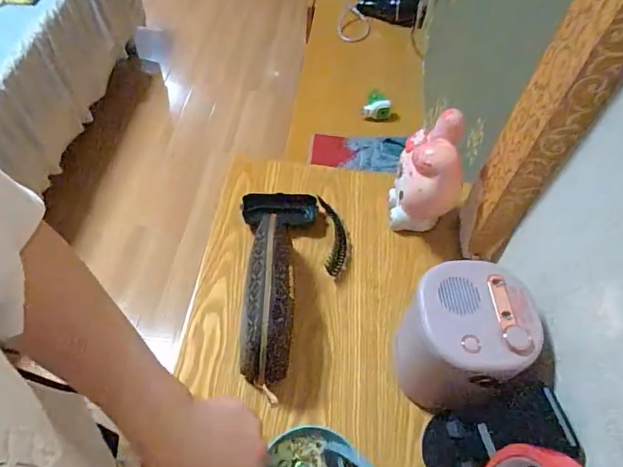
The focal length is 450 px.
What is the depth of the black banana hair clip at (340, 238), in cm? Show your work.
Edge pixels: (324, 200), (334, 277)
Real size: about 11.3 cm
Size in the image = sqrt((334 - 324)^2 + (277 - 200)^2) = 78 px
Distance from the camera = focal length * real size / size in the image = 450 * 11.3 / 78 = 65.2 cm
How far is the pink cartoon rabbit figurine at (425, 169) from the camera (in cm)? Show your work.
Edge pixels: (440, 113), (435, 224)
Real size: about 15.0 cm
Size in the image = sqrt((440 - 435)^2 + (224 - 113)^2) = 111 px
Distance from the camera = focal length * real size / size in the image = 450 * 15.0 / 111 = 60.8 cm
